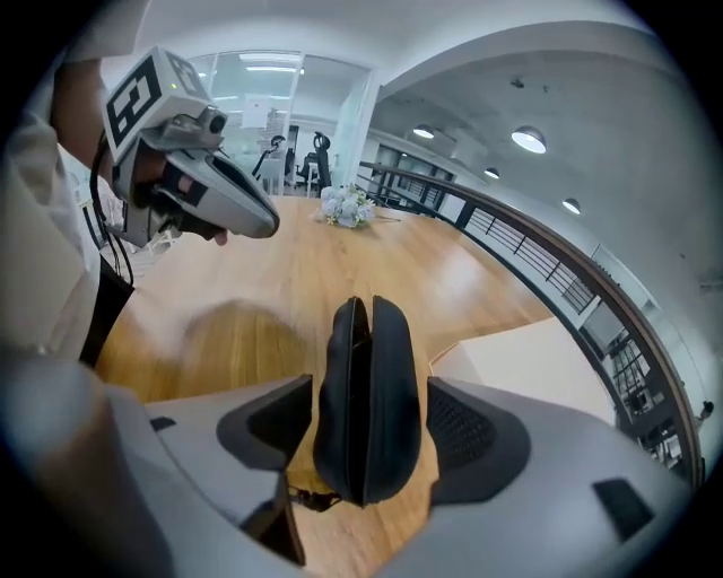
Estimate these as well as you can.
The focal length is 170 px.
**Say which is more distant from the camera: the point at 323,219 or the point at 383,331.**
point at 323,219

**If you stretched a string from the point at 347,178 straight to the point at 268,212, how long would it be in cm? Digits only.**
260.7

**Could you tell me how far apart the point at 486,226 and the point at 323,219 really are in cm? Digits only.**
641.1

